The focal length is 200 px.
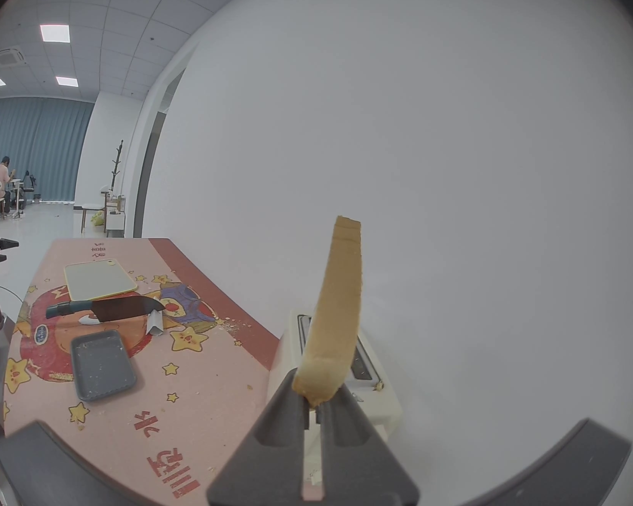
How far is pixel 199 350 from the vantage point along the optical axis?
34.7 centimetres

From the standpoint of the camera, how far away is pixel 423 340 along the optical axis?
0.29m

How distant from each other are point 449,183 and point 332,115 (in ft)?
0.93

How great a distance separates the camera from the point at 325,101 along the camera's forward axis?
397mm

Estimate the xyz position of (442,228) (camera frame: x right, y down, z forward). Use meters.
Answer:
(0.198, -0.041, 0.283)

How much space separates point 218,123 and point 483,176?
0.86m

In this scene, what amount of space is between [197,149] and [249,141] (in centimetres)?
40.7

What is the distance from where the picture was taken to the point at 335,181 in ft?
1.28

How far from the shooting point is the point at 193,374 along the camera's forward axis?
0.29 metres

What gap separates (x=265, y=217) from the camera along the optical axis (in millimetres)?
497

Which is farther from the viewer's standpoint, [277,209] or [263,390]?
[277,209]

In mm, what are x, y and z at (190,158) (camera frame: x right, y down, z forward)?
(-590, -453, 795)

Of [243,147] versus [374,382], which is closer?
[374,382]

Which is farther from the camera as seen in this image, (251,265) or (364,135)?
(251,265)

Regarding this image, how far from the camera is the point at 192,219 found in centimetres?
74.8

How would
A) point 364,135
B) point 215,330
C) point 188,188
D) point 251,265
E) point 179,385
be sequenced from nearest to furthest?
point 179,385 → point 364,135 → point 215,330 → point 251,265 → point 188,188

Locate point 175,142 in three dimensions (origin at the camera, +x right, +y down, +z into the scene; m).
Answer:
(-0.829, -0.669, 0.945)

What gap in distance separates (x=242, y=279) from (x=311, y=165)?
0.36 m

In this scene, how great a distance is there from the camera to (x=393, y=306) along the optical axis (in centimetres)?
32.2

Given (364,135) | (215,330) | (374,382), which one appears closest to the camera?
(374,382)

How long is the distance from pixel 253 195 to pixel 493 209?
534mm

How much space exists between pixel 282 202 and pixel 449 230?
0.36 metres

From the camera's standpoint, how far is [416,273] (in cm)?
30.4
